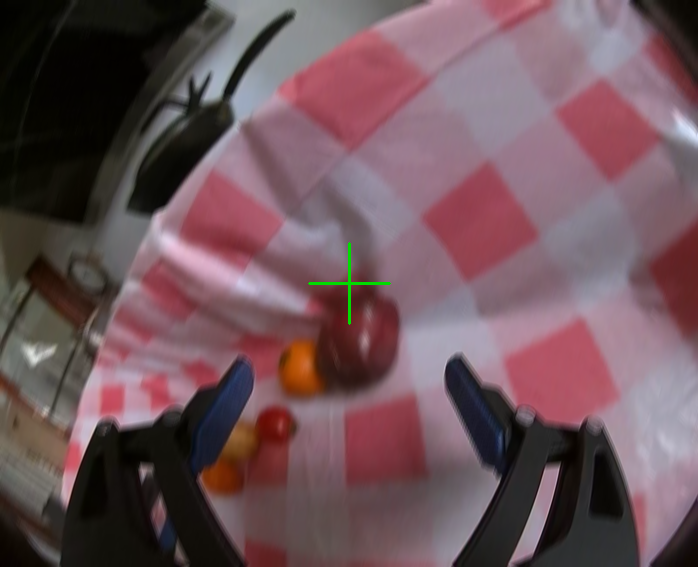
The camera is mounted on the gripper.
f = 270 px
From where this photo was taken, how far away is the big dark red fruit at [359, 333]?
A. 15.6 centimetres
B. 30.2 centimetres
A.
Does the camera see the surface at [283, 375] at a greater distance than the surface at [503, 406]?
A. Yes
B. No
A.
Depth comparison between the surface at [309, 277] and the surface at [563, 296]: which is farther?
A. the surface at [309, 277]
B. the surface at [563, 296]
A.
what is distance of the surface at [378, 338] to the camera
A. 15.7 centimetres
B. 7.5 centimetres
A.
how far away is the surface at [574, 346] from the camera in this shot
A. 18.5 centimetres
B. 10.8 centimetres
B.
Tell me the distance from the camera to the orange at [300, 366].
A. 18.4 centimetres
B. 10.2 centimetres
A.
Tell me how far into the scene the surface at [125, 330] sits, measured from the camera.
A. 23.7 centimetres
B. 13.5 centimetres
A.
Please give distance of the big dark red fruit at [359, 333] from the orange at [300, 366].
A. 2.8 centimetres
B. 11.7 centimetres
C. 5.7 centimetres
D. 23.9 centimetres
C.
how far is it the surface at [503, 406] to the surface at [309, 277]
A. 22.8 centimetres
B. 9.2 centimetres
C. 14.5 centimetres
C.
